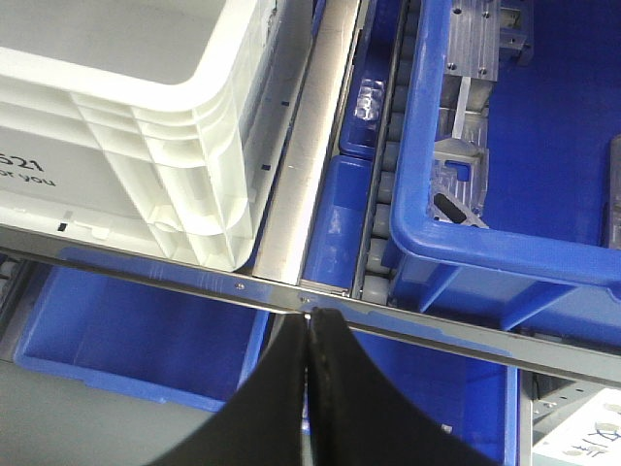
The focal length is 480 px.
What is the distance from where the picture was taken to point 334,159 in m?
0.47

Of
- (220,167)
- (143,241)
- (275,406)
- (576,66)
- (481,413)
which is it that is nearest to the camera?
(275,406)

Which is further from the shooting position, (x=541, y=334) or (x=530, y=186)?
(x=530, y=186)

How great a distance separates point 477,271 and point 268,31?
19.3 cm

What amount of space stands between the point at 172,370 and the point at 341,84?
59.8cm

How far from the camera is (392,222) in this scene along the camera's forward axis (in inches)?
10.13

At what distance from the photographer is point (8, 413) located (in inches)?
33.92

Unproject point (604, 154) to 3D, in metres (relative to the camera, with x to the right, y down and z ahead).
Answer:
(0.291, -0.063, 0.486)

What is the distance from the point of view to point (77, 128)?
230 mm

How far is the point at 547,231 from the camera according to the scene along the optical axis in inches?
17.63

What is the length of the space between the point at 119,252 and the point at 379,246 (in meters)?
0.21

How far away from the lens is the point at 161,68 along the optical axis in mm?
490

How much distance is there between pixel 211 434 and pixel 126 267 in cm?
36.1

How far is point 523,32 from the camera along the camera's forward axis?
1.717 feet

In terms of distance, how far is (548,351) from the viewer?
395 mm

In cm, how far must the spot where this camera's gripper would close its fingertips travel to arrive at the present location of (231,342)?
78.4

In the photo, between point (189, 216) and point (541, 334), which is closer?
point (189, 216)

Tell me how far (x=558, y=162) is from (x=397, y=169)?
29.2 cm

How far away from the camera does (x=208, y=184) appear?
273 mm

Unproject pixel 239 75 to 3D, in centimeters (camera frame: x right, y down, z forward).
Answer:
(-3.7, -7.0, 23.8)

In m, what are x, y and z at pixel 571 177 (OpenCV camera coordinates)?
(0.252, -0.039, 0.473)

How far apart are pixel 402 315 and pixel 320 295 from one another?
0.07 meters

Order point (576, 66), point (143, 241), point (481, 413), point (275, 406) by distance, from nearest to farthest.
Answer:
point (275, 406), point (143, 241), point (576, 66), point (481, 413)

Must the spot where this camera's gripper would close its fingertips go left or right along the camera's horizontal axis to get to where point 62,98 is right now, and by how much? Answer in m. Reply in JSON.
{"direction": "left", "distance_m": 0.110}

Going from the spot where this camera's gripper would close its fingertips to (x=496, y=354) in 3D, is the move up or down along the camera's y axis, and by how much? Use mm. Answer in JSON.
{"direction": "down", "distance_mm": 87}

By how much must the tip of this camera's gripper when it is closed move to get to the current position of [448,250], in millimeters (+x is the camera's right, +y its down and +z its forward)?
(70, -12, 131)
